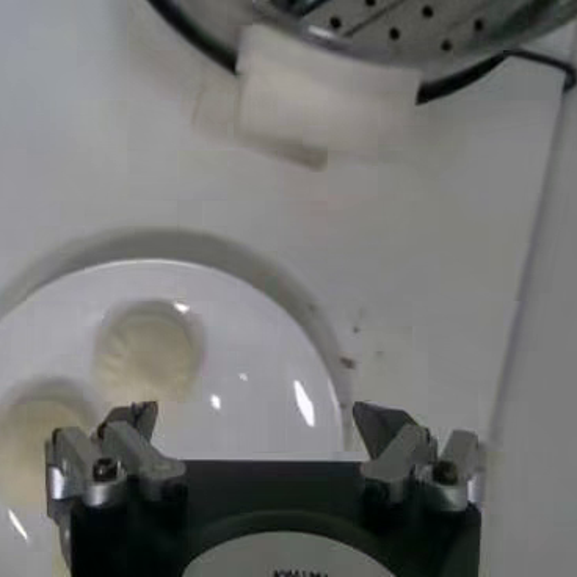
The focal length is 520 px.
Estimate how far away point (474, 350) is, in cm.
46.8
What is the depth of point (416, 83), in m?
0.23
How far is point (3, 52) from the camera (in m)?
0.39
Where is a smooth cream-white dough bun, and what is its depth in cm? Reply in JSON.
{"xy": [149, 347], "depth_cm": 41.2}
